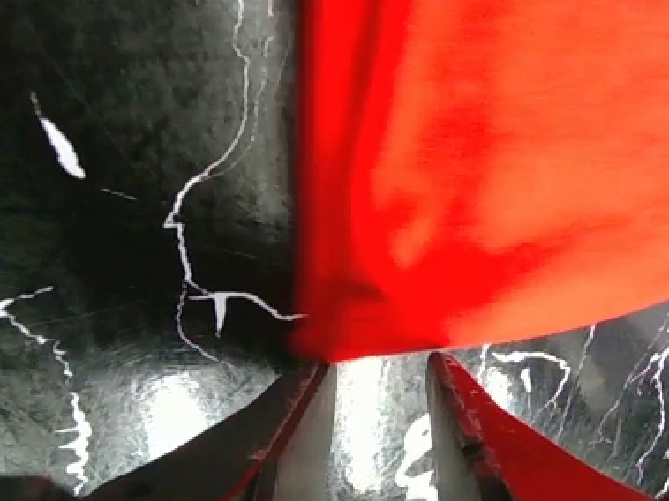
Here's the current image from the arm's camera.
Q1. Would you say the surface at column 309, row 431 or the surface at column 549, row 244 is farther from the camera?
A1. surface at column 549, row 244

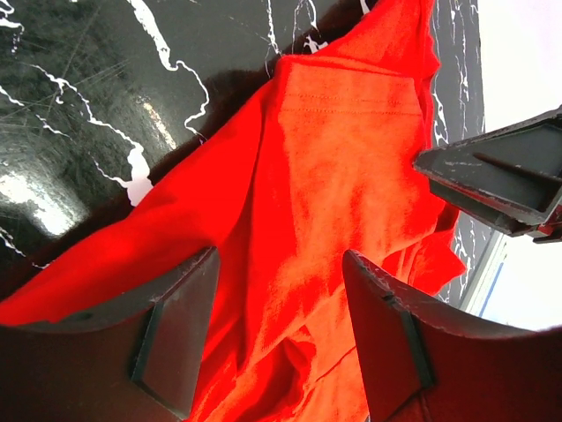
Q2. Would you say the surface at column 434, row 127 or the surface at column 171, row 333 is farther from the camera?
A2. surface at column 434, row 127

